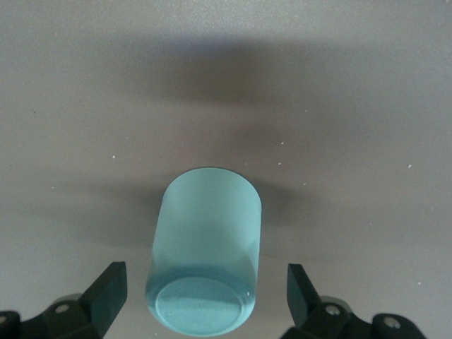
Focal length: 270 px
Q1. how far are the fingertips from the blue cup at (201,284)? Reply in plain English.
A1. About 3 cm from the blue cup.

